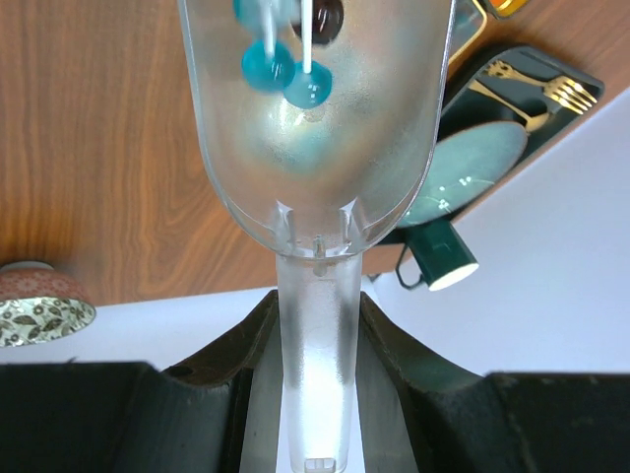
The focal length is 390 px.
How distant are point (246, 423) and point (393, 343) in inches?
1.56

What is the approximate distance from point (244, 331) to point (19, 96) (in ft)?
0.831

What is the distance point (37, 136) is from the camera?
0.270m

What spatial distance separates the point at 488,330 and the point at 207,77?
0.715 m

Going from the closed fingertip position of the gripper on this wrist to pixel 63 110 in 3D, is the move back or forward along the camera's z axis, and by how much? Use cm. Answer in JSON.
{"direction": "forward", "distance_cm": 11.1}

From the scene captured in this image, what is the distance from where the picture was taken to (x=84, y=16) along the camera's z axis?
0.216 metres

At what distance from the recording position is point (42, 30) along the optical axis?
0.215m

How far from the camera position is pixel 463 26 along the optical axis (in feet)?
0.905

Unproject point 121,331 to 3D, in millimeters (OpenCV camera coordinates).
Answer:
(-298, 131, 568)

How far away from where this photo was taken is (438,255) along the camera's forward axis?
1.923ft

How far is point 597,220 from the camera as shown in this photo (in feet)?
1.832

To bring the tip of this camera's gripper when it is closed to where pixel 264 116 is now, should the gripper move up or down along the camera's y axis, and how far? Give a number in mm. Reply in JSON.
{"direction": "up", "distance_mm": 48}

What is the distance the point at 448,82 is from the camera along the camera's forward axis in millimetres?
372

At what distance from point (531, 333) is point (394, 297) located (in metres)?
0.301

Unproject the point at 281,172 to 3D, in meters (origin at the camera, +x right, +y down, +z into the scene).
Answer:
(-0.011, -0.018, 0.098)

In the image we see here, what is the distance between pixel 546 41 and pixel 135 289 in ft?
1.823

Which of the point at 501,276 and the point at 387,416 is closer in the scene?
the point at 387,416

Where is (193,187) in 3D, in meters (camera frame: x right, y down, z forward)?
(-0.126, -0.054, 0.377)

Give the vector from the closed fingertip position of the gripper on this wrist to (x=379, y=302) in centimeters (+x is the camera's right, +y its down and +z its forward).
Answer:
(13.4, 12.1, 75.9)

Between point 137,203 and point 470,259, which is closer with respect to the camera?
point 137,203

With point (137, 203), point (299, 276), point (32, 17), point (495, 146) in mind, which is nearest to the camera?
point (299, 276)

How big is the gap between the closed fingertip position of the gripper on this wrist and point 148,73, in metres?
0.207

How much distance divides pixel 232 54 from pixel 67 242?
380 millimetres

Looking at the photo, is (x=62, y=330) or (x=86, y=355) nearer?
(x=62, y=330)

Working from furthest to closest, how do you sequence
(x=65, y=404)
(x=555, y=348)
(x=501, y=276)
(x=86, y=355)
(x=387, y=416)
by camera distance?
(x=501, y=276), (x=555, y=348), (x=86, y=355), (x=387, y=416), (x=65, y=404)

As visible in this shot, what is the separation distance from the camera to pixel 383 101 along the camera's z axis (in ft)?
0.305

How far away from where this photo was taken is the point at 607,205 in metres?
0.547
